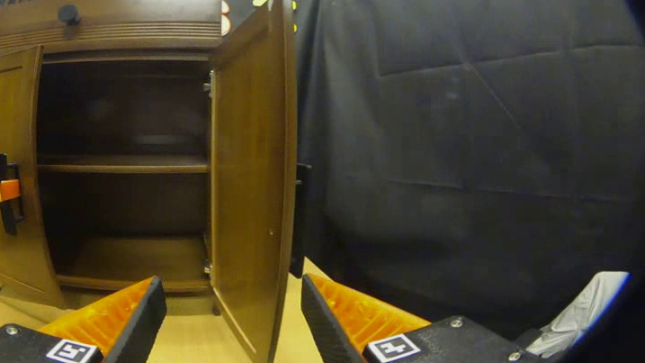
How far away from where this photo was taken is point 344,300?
0.128 m

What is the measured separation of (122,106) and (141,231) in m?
0.456

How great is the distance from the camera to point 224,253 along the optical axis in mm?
434

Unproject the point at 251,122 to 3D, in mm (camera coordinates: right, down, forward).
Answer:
(-76, -73, 300)

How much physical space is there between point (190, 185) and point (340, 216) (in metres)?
0.521

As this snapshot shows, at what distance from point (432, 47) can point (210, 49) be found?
61.8 centimetres

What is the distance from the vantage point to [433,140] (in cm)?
74.6

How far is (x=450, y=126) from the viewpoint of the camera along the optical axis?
701mm

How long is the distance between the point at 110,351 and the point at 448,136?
78.6cm

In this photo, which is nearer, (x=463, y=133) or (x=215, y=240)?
(x=215, y=240)

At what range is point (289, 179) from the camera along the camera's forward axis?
237 millimetres

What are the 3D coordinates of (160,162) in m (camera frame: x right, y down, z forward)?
(-0.293, -0.035, 0.465)

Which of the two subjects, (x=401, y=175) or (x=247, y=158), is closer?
(x=247, y=158)

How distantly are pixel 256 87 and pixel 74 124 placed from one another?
0.709 m

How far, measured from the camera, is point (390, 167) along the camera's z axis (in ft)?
2.822

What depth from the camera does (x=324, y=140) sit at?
1.120 metres

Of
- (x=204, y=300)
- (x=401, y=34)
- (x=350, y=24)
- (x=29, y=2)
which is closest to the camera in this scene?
(x=29, y=2)

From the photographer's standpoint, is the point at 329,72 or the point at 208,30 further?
the point at 329,72

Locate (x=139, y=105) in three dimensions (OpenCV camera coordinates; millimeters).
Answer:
(-509, -242, 670)

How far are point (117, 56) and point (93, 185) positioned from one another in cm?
54.9

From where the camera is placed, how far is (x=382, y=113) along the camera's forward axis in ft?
2.896

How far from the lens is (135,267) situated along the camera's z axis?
1.795 ft

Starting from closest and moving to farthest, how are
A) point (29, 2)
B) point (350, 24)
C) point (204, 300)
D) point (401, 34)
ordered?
point (29, 2), point (204, 300), point (401, 34), point (350, 24)
